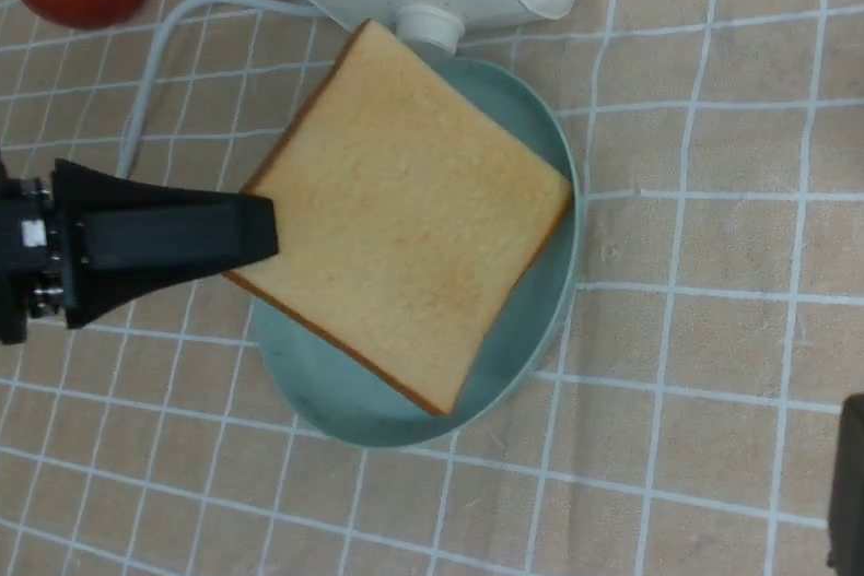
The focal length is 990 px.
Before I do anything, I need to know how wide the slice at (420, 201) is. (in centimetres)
Maybe 11.1 centimetres.
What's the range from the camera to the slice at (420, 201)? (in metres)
The camera is 0.397 metres from the slice at (420, 201).
